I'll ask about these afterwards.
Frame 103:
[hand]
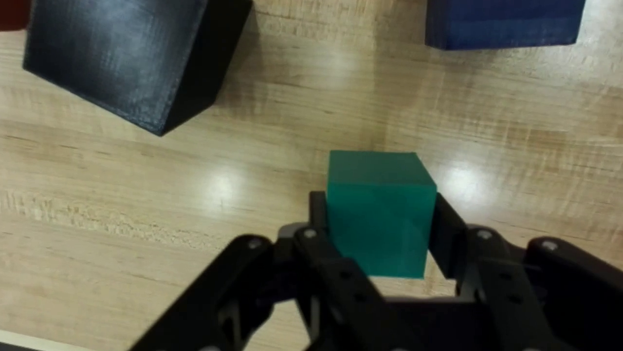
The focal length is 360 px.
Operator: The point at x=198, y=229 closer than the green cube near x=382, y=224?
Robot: Nope.
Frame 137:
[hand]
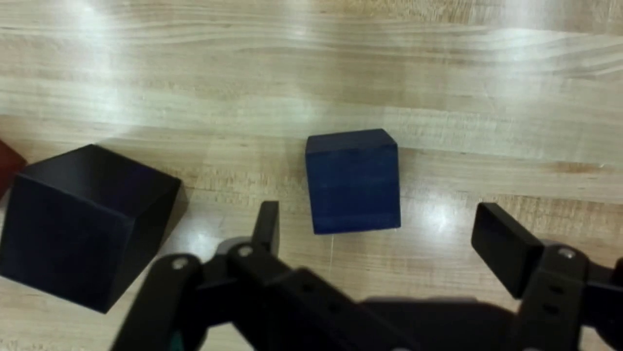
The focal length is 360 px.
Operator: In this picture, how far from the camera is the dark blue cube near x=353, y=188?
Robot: Around 19.8 cm.
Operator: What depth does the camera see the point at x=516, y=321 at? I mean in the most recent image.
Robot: Around 7.7 cm.
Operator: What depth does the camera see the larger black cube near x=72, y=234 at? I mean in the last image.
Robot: Around 19.2 cm.
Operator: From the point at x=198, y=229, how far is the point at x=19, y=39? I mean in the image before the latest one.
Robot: Around 16.3 cm.
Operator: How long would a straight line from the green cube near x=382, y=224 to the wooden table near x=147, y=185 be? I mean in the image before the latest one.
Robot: Around 17.8 cm.
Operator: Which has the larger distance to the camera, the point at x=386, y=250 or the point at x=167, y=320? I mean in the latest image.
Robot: The point at x=386, y=250.
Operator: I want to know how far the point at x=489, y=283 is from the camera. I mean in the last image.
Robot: Around 26.7 cm.
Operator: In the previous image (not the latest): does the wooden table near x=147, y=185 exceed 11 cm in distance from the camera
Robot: Yep.
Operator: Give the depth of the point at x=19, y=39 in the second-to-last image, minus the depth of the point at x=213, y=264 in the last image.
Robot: 10.9 cm.
